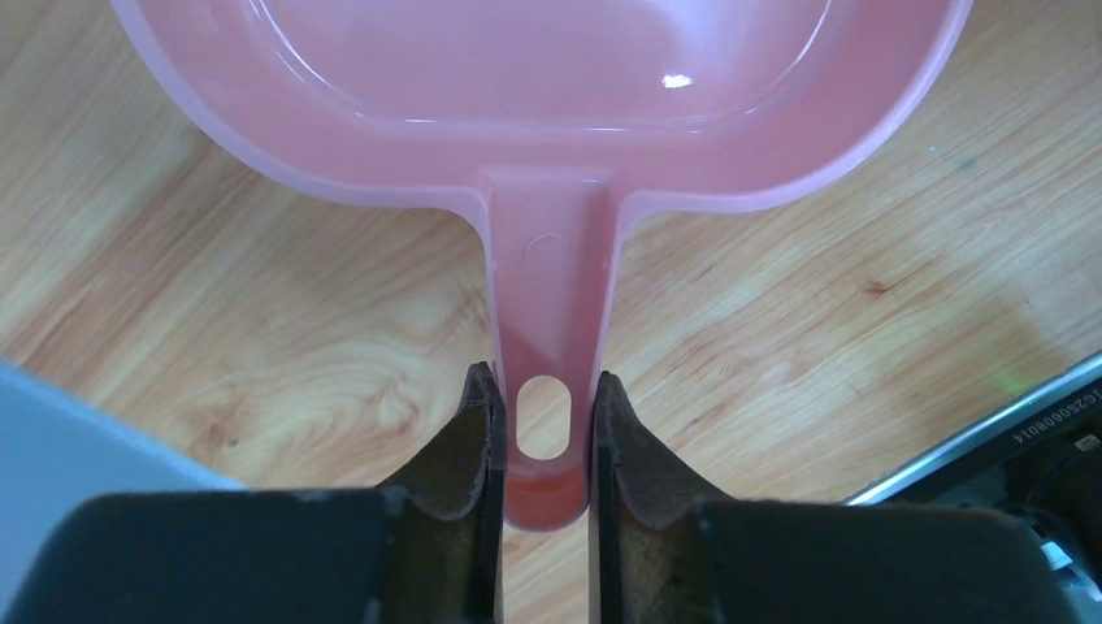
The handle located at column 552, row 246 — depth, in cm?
10.8 cm
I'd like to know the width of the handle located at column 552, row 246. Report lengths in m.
0.021 m
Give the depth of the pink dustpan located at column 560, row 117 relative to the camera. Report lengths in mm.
138 mm
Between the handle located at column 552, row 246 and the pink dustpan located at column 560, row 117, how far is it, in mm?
46 mm
